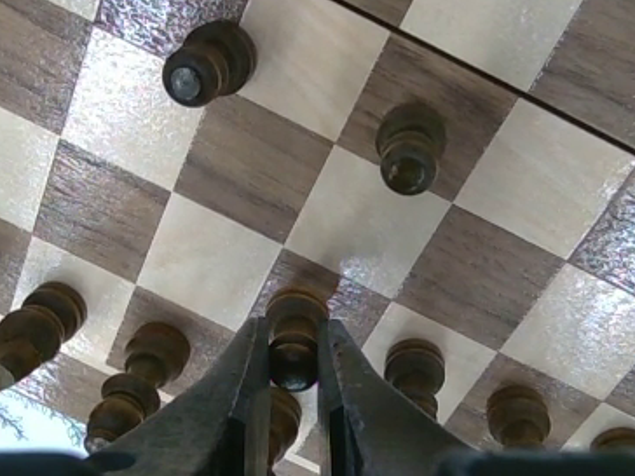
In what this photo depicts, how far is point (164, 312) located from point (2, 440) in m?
0.11

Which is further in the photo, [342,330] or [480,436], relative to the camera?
[480,436]

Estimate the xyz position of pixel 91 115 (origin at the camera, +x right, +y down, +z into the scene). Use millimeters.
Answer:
(-55, -29, 163)

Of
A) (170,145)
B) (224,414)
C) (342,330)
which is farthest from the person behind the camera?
(170,145)

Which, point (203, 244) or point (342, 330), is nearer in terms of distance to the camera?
point (342, 330)

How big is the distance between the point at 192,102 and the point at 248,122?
28 mm

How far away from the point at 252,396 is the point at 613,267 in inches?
3.83

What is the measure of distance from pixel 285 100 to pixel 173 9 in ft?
0.10

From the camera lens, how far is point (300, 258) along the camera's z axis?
17.2 centimetres

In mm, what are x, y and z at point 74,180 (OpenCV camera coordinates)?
(-62, -15, 171)

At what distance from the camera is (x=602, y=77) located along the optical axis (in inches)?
5.70

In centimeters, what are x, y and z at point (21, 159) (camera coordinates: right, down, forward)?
(-7.5, -2.0, 17.1)

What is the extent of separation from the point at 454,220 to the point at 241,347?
65 mm

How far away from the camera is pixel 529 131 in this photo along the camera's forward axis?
0.15m

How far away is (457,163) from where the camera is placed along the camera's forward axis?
15.6cm

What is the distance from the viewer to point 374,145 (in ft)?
0.52

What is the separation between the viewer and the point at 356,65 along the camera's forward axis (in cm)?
15.0

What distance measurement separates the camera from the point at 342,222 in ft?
0.55

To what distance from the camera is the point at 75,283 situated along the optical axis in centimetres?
18.4

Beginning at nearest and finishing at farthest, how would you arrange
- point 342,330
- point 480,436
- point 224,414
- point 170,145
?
point 224,414 < point 342,330 < point 170,145 < point 480,436

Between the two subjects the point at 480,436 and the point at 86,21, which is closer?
the point at 86,21

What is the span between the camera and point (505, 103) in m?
0.15

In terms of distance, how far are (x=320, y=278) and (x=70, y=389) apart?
87 millimetres
